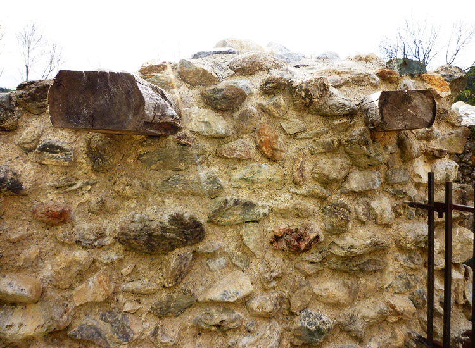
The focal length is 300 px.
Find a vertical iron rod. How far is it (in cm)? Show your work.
Pixel: (430, 262)
Opposite edges: (430, 171), (430, 340)
Size in the image = 340 - 171 = 169 px
Physical size ≈ 67.2 cm
Distance = focal length × physical size / size in the image = 300 × 67.2 / 169 = 119.3 cm
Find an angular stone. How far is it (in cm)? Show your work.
Pixel: (159, 233)
Opposite edges: (118, 235), (204, 231)
Size in the image = √((204 - 118)² + (235 - 231)²) = 86 px
Physical size ≈ 31.9 cm
Distance = focal length × physical size / size in the image = 300 × 31.9 / 86 = 111.3 cm
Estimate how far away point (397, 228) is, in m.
1.33
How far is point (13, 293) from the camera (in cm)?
97.4
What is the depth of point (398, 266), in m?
1.31
